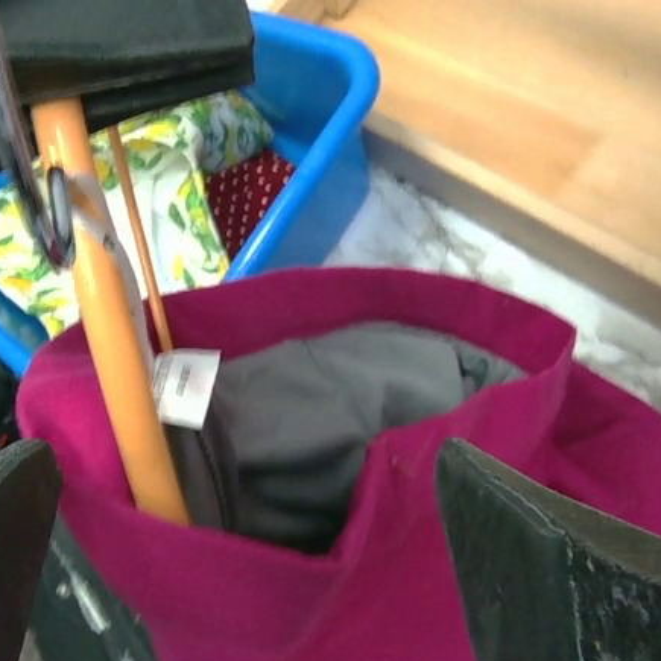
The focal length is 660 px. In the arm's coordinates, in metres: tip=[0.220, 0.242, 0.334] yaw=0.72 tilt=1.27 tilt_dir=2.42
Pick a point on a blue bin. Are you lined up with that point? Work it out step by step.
Blue bin: pixel (313, 90)
Going straight down, the gripper lands at: (447, 563)
Gap right in the picture ~ -0.048 m
Gap up in the picture ~ 0.327 m
Picture right, in the arm's axes = (cos(yaw), sin(yaw)) = (cos(0.72), sin(0.72)) = (0.752, 0.659)
Picture up, in the arm's axes = (-sin(yaw), cos(yaw)) = (-0.659, 0.752)
Move = gap right * picture right + gap up * picture up = -0.048 * (0.752, 0.659) + 0.327 * (-0.659, 0.752) = (-0.252, 0.214) m
Goal = tip + move = (0.220, 0.242) + (-0.252, 0.214) = (-0.032, 0.456) m
Length of the move = sqrt((-0.252)**2 + 0.214**2) = 0.331 m
Lined up (within 0.02 m)? 0.331 >= 0.02, so no
